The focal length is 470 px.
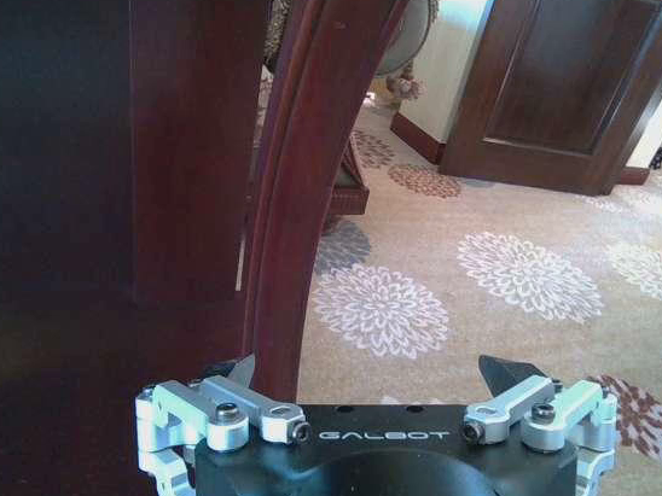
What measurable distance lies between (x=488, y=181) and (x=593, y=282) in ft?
2.165

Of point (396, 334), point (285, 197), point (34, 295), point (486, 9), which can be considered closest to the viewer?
point (285, 197)

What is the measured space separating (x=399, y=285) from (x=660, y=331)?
2.342 ft

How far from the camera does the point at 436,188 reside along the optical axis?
1713 mm

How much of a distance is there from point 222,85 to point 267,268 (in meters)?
0.348

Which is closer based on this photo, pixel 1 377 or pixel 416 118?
pixel 1 377

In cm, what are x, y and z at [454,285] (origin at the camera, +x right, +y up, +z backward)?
(31.7, -9.6, -120.1)

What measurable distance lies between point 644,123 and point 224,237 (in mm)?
1965

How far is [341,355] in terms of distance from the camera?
0.923 meters

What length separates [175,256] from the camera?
0.815 m

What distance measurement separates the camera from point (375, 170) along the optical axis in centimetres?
173.7

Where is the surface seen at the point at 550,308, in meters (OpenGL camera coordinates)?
(0.567, -0.156, -1.200)

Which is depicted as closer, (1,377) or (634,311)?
(1,377)

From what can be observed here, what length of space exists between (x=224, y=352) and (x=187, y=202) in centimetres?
26.0

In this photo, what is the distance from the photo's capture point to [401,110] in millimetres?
2156

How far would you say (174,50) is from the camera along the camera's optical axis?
63.9 centimetres

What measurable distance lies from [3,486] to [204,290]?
0.398m

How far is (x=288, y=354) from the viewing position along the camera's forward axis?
1.700ft

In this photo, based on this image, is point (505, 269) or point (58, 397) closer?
point (58, 397)

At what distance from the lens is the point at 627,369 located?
41.38 inches

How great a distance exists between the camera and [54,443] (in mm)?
626

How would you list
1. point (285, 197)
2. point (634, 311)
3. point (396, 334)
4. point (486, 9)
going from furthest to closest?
1. point (486, 9)
2. point (634, 311)
3. point (396, 334)
4. point (285, 197)

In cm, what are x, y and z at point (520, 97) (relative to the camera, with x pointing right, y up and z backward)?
(71.7, 57.4, -177.2)
